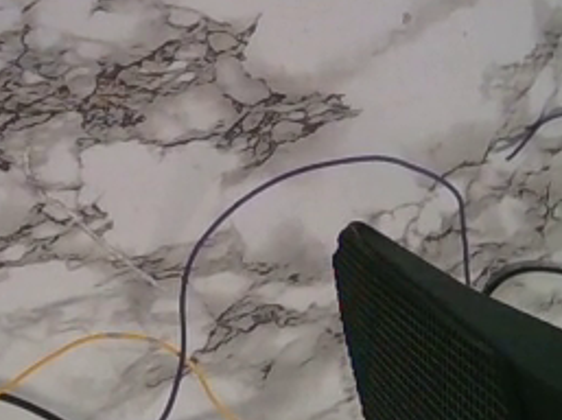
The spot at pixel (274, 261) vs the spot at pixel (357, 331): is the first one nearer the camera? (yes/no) No
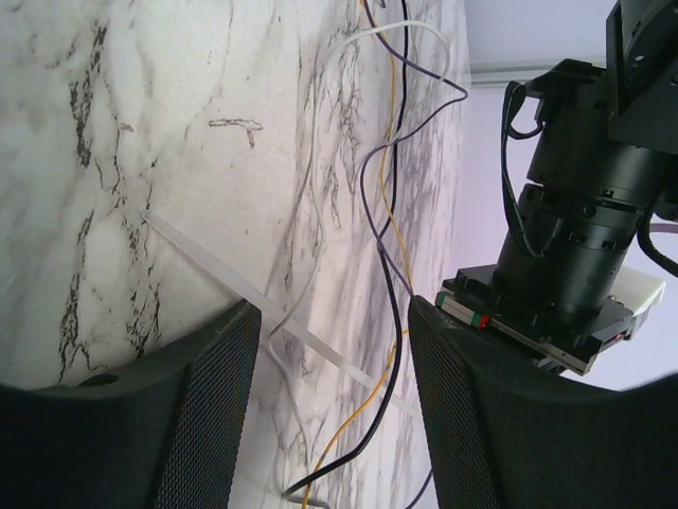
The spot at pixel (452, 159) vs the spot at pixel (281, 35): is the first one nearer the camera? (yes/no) No
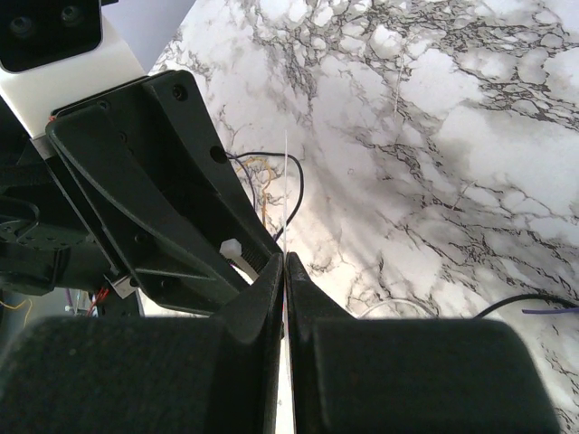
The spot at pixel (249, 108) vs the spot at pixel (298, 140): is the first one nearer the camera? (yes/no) No
